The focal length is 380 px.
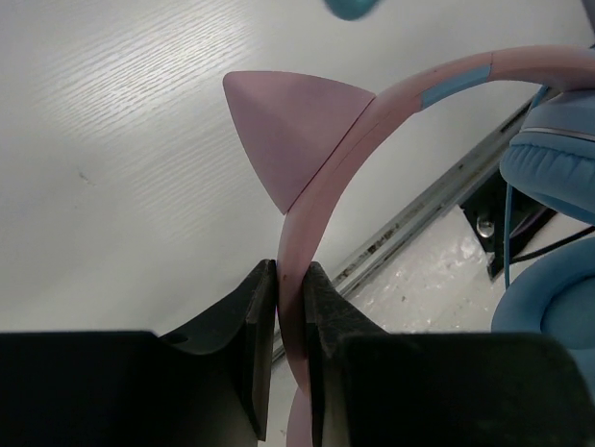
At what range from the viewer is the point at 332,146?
11.8 cm

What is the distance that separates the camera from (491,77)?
0.378 ft

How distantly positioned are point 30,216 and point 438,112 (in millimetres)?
400

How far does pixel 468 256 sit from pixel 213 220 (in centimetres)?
29.5

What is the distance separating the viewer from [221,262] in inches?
12.71

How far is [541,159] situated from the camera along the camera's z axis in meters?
0.13

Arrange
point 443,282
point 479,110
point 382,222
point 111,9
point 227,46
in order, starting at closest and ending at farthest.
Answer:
point 111,9 < point 227,46 < point 382,222 < point 443,282 < point 479,110

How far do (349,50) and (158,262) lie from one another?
10.72 inches

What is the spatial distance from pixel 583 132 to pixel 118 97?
0.30 m

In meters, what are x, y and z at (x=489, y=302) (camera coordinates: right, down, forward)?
(0.233, 0.095, 0.447)

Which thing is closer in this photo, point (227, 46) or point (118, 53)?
point (118, 53)

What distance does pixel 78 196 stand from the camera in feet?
0.92

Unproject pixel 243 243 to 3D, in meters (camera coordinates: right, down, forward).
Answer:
(-0.047, 0.018, 0.331)

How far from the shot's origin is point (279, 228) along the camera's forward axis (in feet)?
1.13

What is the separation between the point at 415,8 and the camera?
1.343ft

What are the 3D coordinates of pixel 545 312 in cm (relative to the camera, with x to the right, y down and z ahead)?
(12.3, 4.4, 18.3)

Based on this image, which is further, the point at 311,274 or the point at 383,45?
the point at 383,45

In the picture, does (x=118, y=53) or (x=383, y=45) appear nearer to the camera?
(x=118, y=53)

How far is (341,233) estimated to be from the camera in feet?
1.21

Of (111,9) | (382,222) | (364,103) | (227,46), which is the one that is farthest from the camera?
(382,222)

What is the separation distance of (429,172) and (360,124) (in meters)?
0.32

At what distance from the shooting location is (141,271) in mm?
298

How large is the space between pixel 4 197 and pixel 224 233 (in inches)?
6.17
